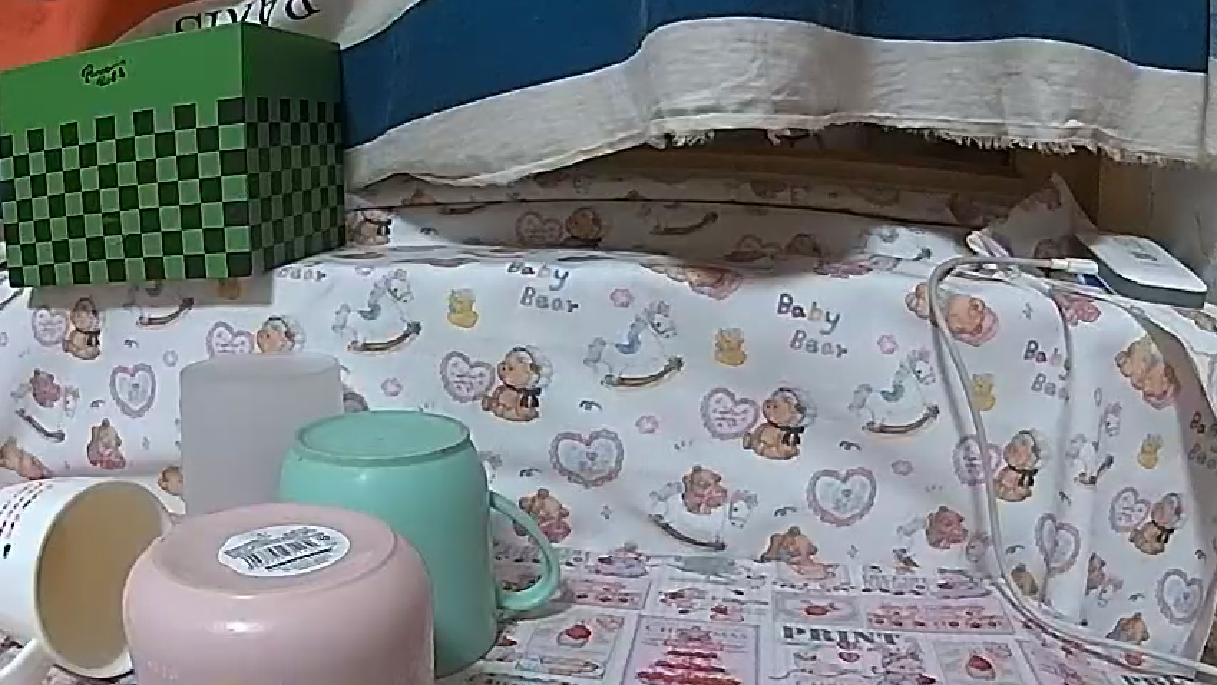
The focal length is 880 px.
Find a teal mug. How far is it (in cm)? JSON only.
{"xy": [410, 469], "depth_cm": 31.9}
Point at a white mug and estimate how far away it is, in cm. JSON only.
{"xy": [52, 553], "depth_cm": 29.3}
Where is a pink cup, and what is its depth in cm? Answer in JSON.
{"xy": [275, 624], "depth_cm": 19.3}
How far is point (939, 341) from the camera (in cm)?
39.5
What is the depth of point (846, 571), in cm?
42.8
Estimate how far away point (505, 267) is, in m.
0.43
